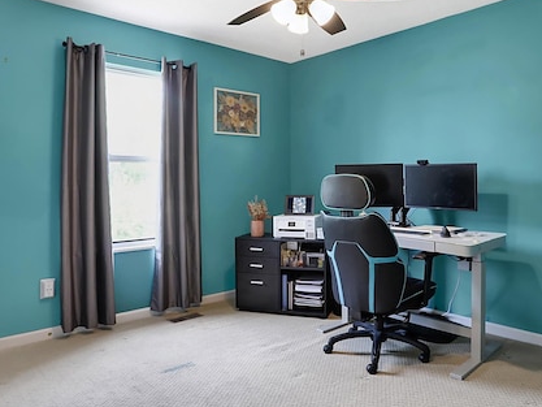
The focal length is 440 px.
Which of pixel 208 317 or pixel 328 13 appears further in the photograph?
pixel 208 317

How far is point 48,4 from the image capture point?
10.5 ft

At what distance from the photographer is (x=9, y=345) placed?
3154 mm

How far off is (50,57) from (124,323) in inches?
81.9

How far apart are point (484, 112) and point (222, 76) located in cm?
238

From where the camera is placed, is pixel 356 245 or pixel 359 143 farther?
pixel 359 143

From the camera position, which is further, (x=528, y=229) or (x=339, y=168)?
(x=339, y=168)

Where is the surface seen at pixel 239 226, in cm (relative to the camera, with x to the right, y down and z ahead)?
(-30, 23, 441)

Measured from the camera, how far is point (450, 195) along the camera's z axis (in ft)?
9.98

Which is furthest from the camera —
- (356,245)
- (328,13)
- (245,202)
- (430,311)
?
(245,202)

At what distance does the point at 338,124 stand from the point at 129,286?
2.39 metres

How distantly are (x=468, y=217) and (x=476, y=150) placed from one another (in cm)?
52

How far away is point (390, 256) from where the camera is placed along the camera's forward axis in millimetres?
2606

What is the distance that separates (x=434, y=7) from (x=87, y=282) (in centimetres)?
327

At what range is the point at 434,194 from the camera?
3134 mm

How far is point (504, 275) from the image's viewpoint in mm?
3084

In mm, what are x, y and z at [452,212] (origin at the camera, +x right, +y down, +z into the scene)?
(1424, 70, 3343)

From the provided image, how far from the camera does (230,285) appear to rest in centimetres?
433

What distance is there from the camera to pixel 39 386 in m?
2.57

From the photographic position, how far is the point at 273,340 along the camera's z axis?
319 centimetres

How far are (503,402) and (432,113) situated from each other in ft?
7.06

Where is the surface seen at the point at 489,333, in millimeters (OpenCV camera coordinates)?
(1613, 957, 3183)

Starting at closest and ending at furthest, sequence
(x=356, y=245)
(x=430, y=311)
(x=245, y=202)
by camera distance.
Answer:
(x=356, y=245) → (x=430, y=311) → (x=245, y=202)
